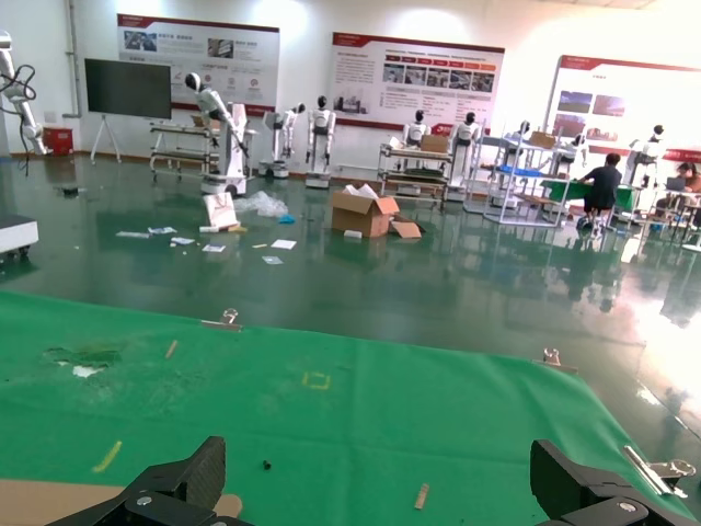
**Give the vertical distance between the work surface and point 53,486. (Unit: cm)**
0.0cm

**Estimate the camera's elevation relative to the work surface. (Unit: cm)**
35.9cm

